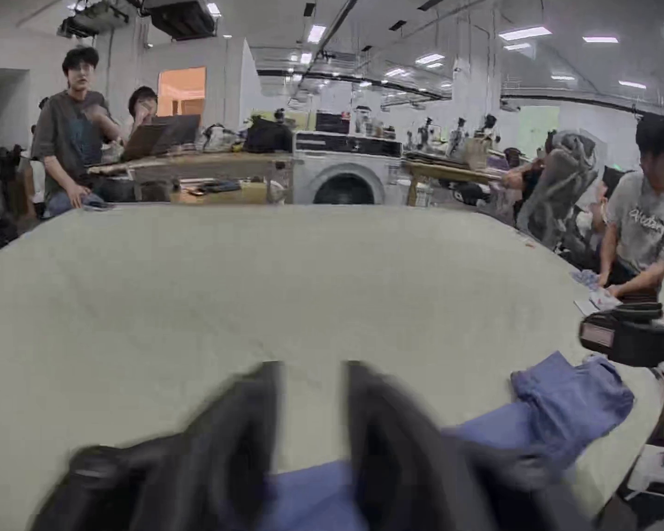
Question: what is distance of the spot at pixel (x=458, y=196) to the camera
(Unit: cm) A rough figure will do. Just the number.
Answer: 412

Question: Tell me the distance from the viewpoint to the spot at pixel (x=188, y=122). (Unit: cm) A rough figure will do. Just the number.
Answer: 118

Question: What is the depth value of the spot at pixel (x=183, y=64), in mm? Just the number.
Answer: 3997

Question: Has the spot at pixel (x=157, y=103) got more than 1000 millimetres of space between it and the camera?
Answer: Yes

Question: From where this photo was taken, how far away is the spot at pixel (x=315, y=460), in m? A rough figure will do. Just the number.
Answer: 0.21

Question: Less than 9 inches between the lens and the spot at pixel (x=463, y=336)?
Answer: No

